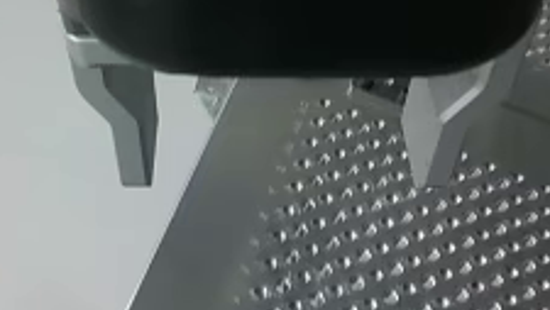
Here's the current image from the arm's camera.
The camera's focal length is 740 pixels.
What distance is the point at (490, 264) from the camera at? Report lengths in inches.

18.3 in

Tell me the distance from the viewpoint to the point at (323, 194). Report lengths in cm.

46.6 cm

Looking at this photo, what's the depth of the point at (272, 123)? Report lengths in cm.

49.2 cm

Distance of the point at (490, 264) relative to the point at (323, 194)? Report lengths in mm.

109 mm

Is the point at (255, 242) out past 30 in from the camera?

no

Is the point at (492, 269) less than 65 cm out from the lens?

yes

